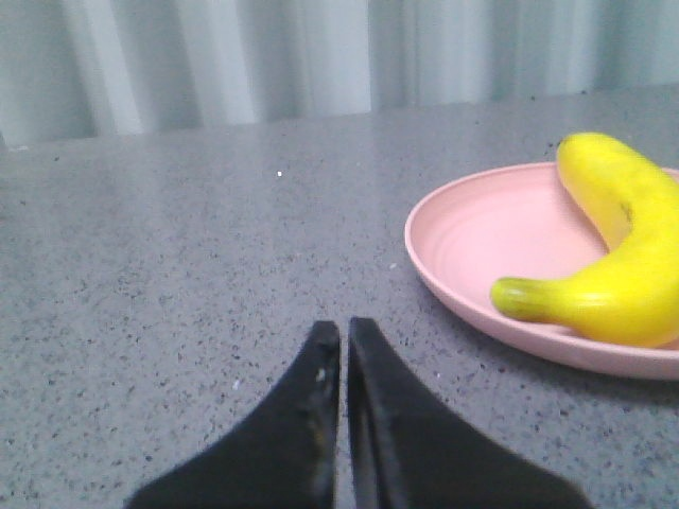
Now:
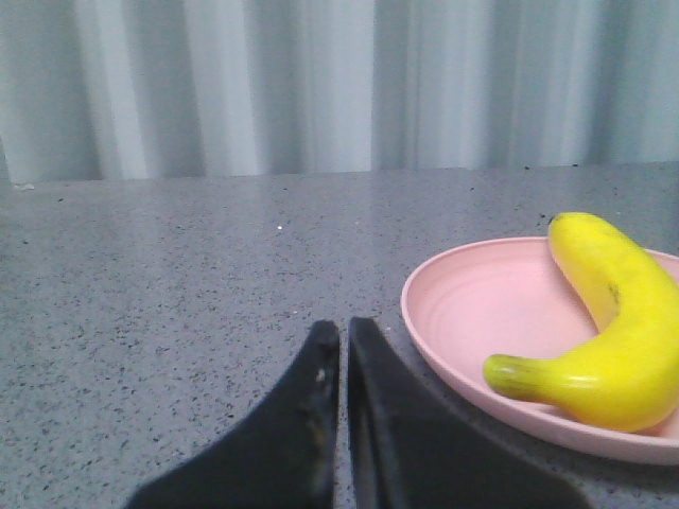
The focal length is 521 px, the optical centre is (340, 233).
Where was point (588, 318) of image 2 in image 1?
[599, 242]
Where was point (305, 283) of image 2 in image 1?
[307, 226]
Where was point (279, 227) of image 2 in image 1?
[279, 173]
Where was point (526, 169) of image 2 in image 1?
[532, 99]
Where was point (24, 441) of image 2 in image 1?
[31, 392]
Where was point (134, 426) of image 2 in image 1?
[140, 372]
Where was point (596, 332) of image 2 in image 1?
[607, 251]
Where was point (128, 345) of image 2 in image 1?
[131, 295]
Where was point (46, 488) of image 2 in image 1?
[54, 436]
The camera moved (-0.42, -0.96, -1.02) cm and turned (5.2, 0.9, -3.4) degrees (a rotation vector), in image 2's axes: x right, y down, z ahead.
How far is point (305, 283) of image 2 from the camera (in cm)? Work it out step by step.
Match in image 1: (307, 226)
Lens distortion: small
With the camera's turn undone = (307, 226) rotated by (-5.2, -0.9, 3.4) degrees = (298, 271)
Shift in y = 271 - 283 = -12 px
Pixels from centre = 271 - 233 = 38 px
Depth = (focal length * move down - pixels from centre * move ahead) / shift = (521 * (-0.96) - 38 * (-1.02)) / (-12) = (-500.16 - (-38.76)) / (-12) = -461.4 / (-12) = 38.4 cm
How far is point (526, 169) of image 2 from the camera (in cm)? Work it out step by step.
Match in image 1: (532, 99)
Lens distortion: small
With the camera's turn undone = (532, 99) rotated by (-5.2, -0.9, 3.4) degrees = (525, 160)
Shift in y = 160 - 169 = -9 px, too small to triangulate
Depth ~ 70.5 cm
